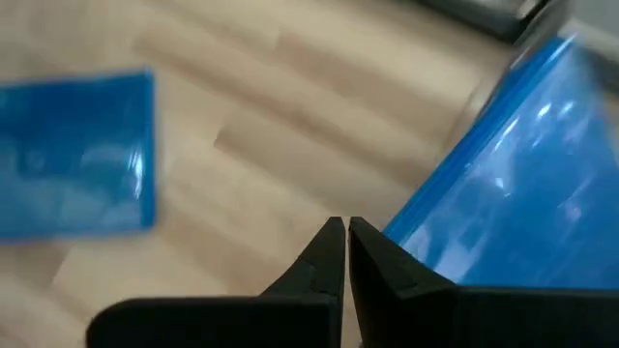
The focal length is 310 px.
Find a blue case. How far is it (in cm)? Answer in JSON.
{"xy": [78, 127], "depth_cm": 26.5}
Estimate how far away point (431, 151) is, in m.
0.249
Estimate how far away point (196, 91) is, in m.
0.268
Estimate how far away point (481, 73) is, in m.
0.253
